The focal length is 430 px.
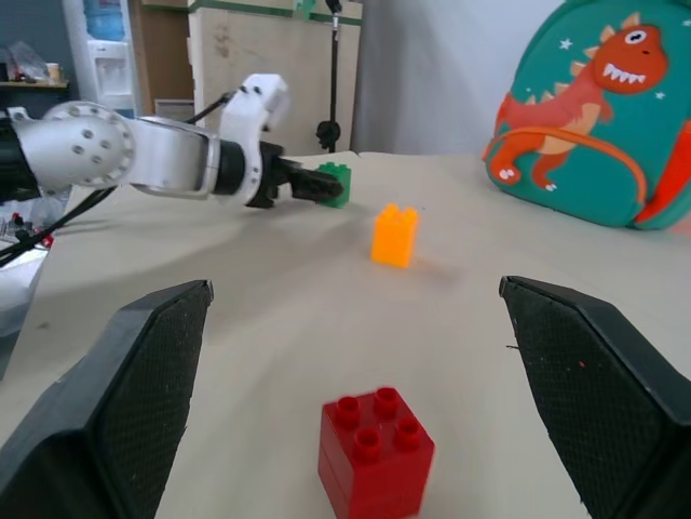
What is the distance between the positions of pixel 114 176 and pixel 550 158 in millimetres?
483

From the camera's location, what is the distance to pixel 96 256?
337 millimetres

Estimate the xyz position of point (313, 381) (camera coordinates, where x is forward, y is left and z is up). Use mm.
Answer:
(227, 14, -67)

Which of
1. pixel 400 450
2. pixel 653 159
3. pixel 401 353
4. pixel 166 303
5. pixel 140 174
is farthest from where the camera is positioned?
pixel 653 159

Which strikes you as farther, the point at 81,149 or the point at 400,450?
the point at 81,149

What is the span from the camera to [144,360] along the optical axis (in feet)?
0.223

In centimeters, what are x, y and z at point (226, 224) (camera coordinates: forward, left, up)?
(41.0, 11.0, 3.0)

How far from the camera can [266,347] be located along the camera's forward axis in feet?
0.819

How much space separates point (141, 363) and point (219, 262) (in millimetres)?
283

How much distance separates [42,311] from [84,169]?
0.103m

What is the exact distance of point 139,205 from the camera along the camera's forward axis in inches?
17.24

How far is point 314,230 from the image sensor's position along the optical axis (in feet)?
1.358

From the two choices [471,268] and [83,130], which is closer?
[83,130]

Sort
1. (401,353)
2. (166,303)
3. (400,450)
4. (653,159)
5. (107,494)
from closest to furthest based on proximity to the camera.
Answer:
1. (107,494)
2. (166,303)
3. (400,450)
4. (401,353)
5. (653,159)

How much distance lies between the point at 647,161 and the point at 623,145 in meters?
0.031

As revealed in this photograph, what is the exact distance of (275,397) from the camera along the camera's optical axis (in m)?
0.215

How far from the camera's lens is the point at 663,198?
466 mm

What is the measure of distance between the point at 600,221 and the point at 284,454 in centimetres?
47.4

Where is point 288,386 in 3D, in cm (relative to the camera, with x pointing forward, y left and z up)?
(22.3, 2.7, -6.8)

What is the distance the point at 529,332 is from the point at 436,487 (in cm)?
11.5

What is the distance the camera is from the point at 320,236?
40.4 cm

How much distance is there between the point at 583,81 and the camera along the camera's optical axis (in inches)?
20.50
